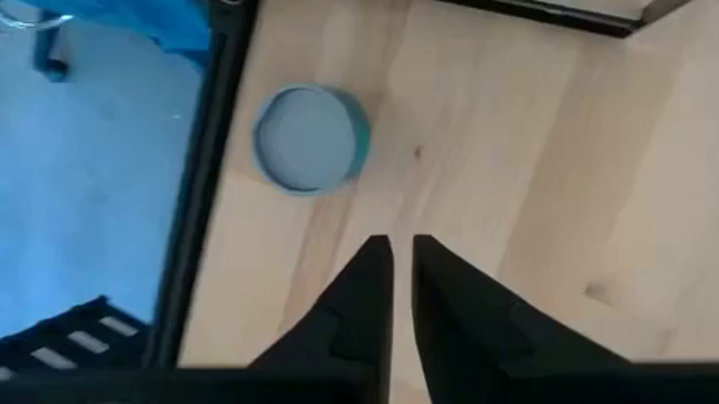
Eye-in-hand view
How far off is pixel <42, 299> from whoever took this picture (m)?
1.441 m

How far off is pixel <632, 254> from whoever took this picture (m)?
0.267 m

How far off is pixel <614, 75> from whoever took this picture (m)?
0.254 m

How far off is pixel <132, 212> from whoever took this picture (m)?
1.276 m

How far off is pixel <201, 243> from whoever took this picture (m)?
0.366 m

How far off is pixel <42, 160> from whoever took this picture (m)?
1.350 m

